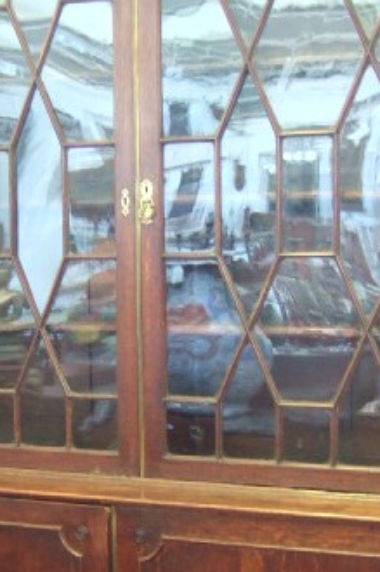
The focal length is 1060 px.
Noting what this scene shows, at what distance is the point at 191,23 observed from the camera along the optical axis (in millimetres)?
2025

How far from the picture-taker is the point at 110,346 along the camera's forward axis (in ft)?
6.87

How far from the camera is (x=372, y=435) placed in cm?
192

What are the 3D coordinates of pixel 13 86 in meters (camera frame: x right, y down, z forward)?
(-0.35, -0.40, 2.16)

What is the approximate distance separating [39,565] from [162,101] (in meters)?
0.93

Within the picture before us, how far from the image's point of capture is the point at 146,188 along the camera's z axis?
205cm

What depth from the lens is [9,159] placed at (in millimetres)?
2172

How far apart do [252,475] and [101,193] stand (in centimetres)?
62

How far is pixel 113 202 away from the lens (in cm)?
209

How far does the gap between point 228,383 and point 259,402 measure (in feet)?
0.23

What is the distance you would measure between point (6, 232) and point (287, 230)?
0.59m

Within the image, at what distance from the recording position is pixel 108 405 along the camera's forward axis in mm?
2100

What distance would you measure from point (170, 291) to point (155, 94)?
0.37 meters

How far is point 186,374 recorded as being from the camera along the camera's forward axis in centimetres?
205

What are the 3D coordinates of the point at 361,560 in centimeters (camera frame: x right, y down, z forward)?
(30, 48, 184)

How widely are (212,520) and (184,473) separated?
13cm

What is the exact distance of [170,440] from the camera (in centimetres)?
206

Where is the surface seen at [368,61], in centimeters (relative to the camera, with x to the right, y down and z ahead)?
(31, -39, 191)
